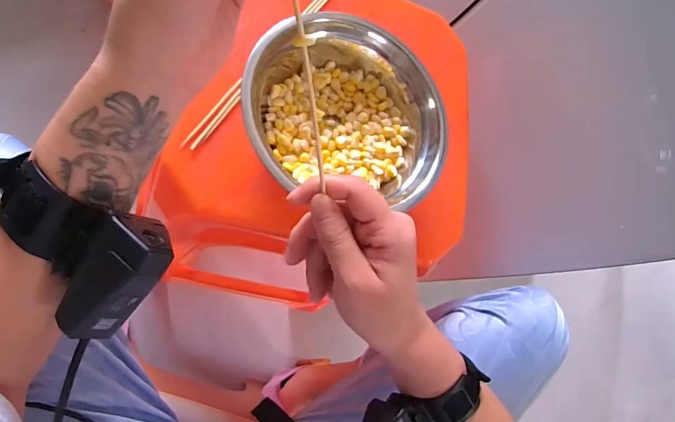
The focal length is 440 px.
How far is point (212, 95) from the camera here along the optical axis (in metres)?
0.352

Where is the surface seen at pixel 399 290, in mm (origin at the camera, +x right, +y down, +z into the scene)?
(39, 48, 262)

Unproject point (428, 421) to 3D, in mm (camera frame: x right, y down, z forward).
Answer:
(80, 164, 313)

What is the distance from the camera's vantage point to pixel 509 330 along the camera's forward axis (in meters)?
0.392

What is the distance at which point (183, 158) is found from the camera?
328mm

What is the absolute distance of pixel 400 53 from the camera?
357 mm

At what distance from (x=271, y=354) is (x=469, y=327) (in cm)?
48.1

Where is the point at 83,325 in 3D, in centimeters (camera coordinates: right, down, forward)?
(-11.9, 5.6, 17.7)

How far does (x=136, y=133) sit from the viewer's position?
18.1cm

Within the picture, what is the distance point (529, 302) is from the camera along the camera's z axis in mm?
407

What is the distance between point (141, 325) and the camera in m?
0.690

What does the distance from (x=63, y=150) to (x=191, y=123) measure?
176 millimetres

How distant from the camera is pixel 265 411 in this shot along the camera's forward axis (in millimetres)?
506

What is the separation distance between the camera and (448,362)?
0.994ft
